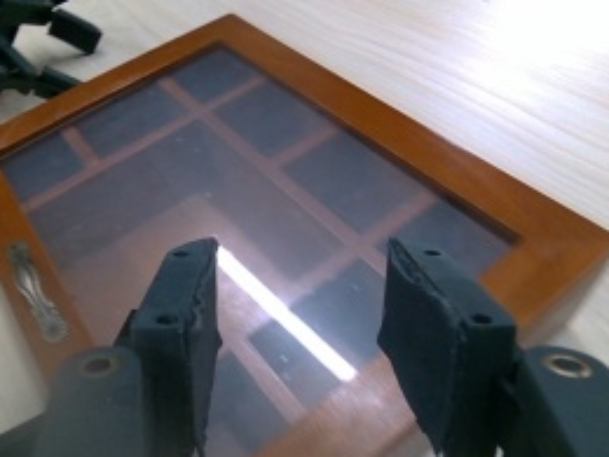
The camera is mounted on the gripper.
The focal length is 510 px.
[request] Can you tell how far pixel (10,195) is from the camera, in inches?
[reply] 9.4 inches
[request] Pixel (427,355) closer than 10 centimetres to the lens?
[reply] Yes
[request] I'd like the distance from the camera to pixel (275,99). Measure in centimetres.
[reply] 28.0 centimetres
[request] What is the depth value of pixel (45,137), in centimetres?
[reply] 27.4 centimetres
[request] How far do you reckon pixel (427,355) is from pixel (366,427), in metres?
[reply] 0.082 metres
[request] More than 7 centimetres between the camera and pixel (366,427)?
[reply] Yes
